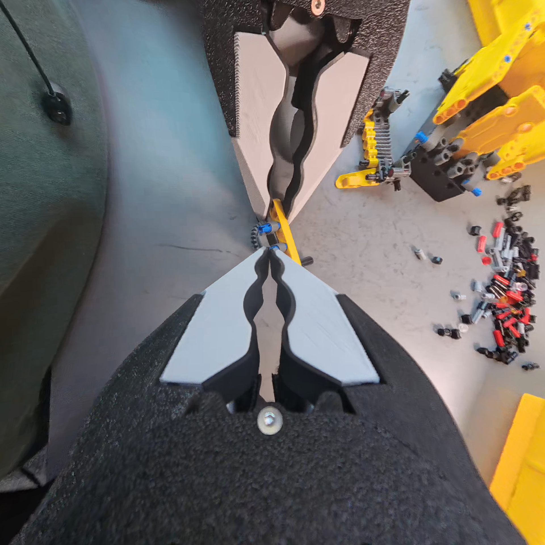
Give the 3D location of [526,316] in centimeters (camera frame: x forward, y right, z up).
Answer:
(22.8, 25.4, -4.4)

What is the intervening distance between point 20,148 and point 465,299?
33.5 cm

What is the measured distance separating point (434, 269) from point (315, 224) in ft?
0.404

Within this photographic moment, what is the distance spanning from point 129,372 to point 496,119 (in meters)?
0.248

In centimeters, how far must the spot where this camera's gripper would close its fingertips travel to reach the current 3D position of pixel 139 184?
10.6

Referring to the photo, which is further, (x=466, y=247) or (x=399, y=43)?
(x=466, y=247)

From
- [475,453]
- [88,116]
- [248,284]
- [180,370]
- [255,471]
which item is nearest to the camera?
[255,471]

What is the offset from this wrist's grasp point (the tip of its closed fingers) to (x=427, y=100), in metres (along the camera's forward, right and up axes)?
(0.065, 0.148, 0.150)

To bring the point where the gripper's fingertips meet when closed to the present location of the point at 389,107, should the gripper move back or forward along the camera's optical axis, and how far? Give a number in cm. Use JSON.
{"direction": "forward", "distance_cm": 3.7}

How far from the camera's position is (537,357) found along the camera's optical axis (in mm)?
236

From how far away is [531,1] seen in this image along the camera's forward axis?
0.604 feet

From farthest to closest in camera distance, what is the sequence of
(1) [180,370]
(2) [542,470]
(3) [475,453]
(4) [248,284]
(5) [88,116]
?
(3) [475,453] > (2) [542,470] > (5) [88,116] > (4) [248,284] > (1) [180,370]

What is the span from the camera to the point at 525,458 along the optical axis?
0.191m

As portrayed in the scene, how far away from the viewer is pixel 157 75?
16.7 cm

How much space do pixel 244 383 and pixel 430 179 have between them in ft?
0.744

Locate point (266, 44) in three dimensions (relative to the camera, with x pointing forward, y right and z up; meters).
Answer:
(0.103, -0.003, 0.102)

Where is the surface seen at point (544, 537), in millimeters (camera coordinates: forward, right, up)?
(164, 195, -191)

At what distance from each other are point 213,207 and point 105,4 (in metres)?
0.158

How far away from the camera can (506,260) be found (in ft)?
0.743

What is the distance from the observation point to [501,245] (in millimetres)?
225

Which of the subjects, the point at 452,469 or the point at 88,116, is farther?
the point at 88,116

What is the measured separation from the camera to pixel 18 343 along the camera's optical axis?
0.121m

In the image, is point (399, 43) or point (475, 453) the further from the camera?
point (475, 453)

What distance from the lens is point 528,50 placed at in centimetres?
16.8

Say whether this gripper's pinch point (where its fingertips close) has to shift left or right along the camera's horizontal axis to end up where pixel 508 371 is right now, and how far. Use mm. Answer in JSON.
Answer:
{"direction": "right", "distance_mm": 234}

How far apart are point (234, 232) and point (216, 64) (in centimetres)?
9.6

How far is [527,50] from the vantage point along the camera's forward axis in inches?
6.62
